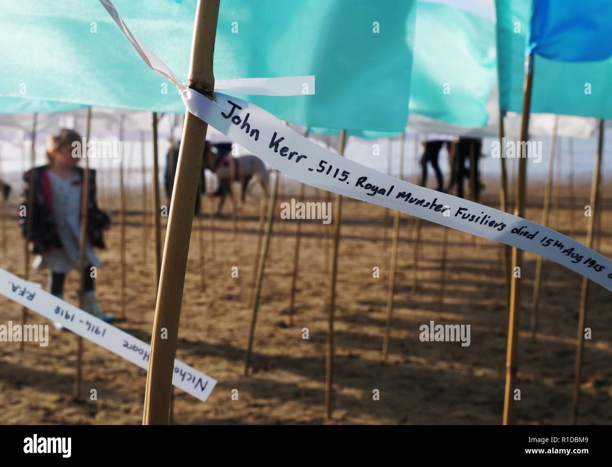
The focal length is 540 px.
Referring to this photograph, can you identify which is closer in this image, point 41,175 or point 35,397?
point 35,397

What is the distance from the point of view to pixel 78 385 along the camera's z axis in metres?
3.34

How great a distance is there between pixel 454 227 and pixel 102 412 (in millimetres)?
2705

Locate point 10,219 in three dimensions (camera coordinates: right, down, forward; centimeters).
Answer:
(-651, -31, 1197)

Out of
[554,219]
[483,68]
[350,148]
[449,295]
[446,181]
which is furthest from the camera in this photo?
[350,148]

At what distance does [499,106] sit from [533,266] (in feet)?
20.4

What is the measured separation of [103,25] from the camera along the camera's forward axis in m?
1.65

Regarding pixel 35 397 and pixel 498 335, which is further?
pixel 498 335

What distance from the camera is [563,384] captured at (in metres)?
3.74

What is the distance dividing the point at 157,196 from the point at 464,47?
79.4 inches

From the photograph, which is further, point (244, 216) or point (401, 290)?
point (244, 216)

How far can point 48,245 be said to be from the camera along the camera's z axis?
4.41 metres

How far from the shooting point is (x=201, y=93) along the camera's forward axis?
1.14 meters

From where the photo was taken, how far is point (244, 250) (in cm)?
890

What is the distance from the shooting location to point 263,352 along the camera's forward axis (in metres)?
4.34

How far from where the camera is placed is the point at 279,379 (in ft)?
12.5

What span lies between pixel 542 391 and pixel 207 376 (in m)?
2.85

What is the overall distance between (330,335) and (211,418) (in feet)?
2.84

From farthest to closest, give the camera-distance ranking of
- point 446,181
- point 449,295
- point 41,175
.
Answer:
point 446,181
point 449,295
point 41,175

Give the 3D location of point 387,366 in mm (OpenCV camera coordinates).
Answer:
(610, 997, 4062)

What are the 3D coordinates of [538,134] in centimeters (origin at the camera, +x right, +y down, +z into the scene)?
(337, -144, 789)

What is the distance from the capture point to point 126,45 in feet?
5.47
